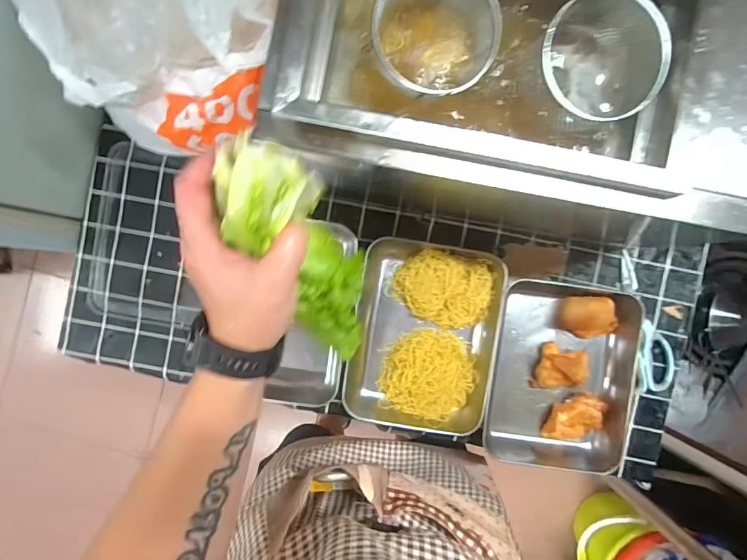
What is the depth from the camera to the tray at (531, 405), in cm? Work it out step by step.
Edges: (578, 285), (552, 468)
True size parallel to the image plane ~ 26.3 cm
Size in pixels = sqrt((578 - 552)**2 + (468 - 285)**2) = 185 px
Focal length ~ 430 px
Distance from the camera = focal length * true size / size in pixels = 430 * 26.3 / 185 = 61.1 cm
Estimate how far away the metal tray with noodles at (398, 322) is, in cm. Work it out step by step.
Edges: (441, 245), (407, 430)
True size parallel to the image plane ~ 26.7 cm
Size in pixels = sqrt((441 - 407)**2 + (430 - 245)**2) = 188 px
Distance from the camera = focal length * true size / size in pixels = 430 * 26.7 / 188 = 61.1 cm
